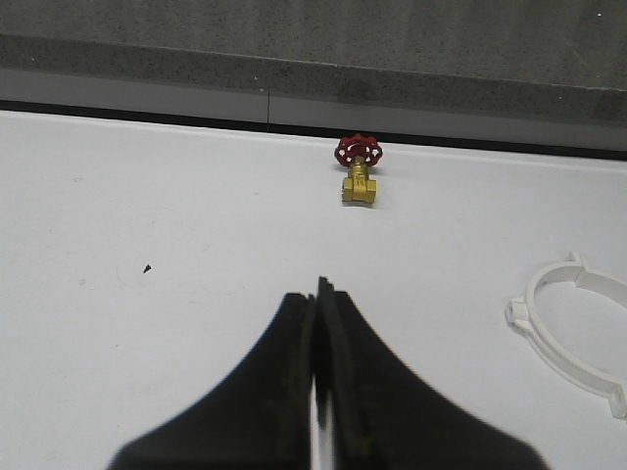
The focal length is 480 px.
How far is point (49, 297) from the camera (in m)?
0.392
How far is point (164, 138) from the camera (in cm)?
56.6
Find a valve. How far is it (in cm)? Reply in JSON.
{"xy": [358, 152], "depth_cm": 52.8}
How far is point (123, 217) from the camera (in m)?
0.464
